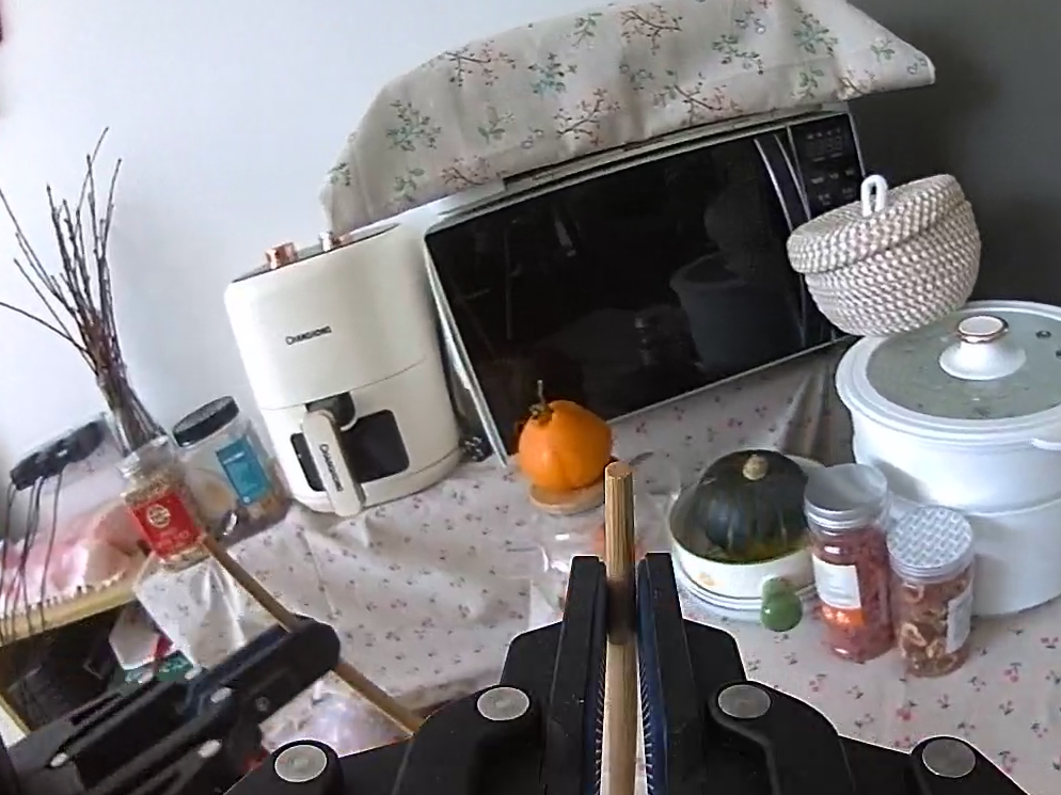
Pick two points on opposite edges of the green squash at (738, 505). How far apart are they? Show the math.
Real span ~ 9.3 cm
Edge pixels: (738, 453), (740, 563)
Span in pixels = sqrt((740 - 738)**2 + (563 - 453)**2) = 110 px
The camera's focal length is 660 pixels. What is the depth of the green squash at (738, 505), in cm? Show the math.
Distance from the camera = focal length * real span / span in pixels = 660 * 9.3 / 110 = 55.8 cm
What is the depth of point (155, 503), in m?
0.636
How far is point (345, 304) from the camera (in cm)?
63.6
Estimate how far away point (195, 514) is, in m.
0.671
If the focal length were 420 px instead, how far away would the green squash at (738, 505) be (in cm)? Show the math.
Distance from the camera = focal length * real span / span in pixels = 420 * 9.3 / 110 = 35.5 cm
